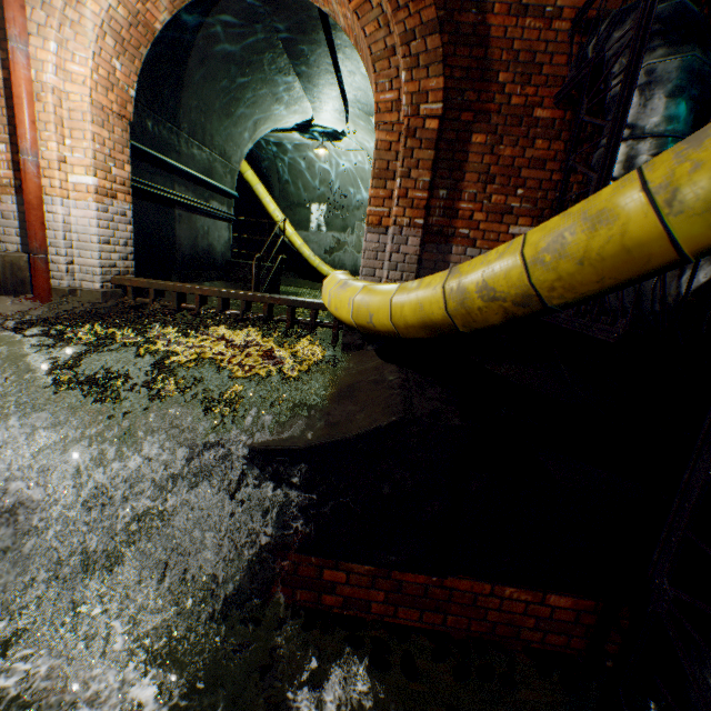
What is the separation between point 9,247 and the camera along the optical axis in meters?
4.33

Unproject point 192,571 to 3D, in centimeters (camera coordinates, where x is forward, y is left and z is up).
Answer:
(264, 121, -161)

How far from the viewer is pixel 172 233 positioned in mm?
6863

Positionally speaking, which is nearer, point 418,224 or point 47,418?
point 47,418

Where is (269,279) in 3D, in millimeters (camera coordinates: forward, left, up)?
(8500, 2059, 1820)

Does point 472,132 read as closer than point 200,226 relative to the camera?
Yes

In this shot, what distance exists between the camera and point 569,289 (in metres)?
1.58

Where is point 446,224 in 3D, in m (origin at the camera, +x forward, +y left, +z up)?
(3.84, -0.98, 1.41)

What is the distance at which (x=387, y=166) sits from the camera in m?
3.80

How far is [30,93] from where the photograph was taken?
11.9 feet

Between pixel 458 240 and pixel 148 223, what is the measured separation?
5.32 meters

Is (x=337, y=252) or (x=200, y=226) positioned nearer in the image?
(x=200, y=226)

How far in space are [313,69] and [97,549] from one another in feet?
26.6

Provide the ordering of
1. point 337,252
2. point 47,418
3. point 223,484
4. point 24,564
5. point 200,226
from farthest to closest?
1. point 337,252
2. point 200,226
3. point 47,418
4. point 24,564
5. point 223,484

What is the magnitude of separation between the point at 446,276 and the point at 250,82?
7.49 metres

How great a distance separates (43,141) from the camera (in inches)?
154

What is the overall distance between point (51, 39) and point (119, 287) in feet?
8.45

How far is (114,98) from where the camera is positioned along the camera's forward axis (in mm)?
4207

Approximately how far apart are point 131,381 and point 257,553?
2074 millimetres

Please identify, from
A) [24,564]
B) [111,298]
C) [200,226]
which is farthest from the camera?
[200,226]

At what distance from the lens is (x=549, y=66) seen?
3.42 m

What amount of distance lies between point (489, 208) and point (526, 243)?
240 cm

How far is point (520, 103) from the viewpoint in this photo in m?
3.52
